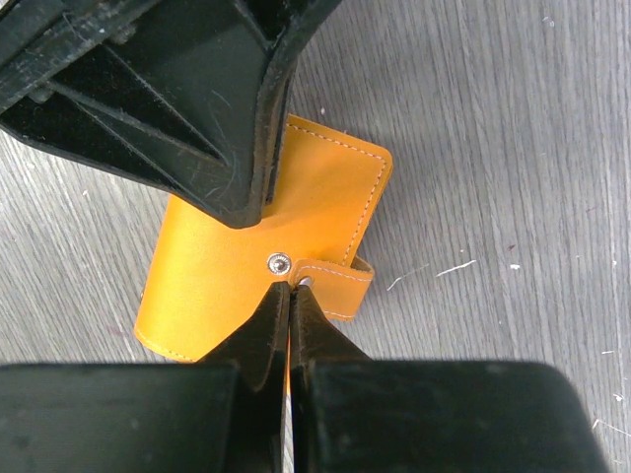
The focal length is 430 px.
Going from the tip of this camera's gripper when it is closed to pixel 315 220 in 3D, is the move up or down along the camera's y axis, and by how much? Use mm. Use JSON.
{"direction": "up", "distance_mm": 26}

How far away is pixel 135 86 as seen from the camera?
0.297ft

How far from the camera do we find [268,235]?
0.154 m

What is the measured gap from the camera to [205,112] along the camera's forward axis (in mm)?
97

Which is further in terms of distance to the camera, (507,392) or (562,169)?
(562,169)

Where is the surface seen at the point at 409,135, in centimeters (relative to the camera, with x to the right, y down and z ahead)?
(3.6, -3.9, 16.6)

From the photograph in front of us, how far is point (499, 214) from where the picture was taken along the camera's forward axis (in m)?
0.176

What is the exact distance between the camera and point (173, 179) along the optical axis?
0.123 meters

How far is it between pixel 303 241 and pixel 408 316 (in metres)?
0.066

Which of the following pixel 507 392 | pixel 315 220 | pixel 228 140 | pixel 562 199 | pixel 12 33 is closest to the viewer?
pixel 507 392

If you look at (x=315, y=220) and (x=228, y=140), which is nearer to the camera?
(x=228, y=140)

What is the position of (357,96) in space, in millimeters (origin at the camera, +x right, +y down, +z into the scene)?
(16, -53, 162)

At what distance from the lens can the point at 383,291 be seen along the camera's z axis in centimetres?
18.5

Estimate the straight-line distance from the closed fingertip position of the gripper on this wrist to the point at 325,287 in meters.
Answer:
0.014

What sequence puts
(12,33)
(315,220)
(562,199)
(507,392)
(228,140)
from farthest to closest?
1. (562,199)
2. (315,220)
3. (228,140)
4. (12,33)
5. (507,392)

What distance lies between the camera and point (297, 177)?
147mm

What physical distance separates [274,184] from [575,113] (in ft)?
0.388

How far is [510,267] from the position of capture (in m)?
0.183

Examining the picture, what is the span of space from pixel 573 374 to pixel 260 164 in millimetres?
179

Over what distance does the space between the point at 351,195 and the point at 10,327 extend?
16.7cm

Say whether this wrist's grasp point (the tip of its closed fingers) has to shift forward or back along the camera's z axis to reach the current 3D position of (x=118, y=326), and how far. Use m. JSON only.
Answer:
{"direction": "forward", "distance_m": 0.039}

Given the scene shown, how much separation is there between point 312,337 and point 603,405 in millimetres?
185

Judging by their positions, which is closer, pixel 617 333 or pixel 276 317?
pixel 276 317

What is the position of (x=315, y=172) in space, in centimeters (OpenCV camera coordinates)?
(0.0, -2.2, 14.7)

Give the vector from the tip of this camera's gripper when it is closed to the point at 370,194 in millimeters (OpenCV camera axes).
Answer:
(29, -35, 2)

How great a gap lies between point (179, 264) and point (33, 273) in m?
0.075

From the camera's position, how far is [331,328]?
3.95 inches
